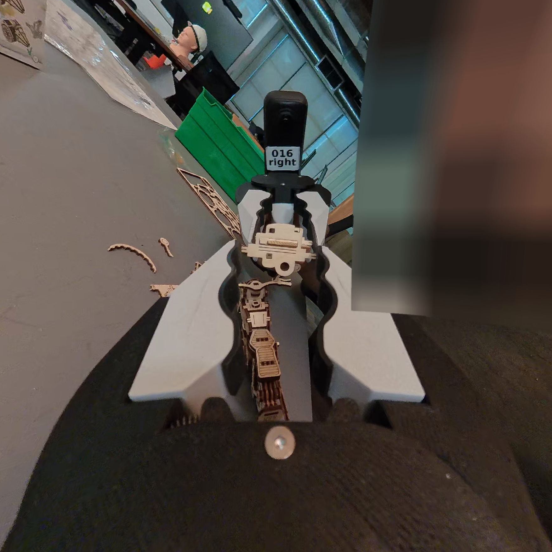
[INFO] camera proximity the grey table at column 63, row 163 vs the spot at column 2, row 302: The spot at column 2, row 302.
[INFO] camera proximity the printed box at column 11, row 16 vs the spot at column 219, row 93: The printed box at column 11, row 16.
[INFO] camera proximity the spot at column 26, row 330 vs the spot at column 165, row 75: The spot at column 26, row 330.
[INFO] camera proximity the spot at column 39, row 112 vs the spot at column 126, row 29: The spot at column 39, row 112.
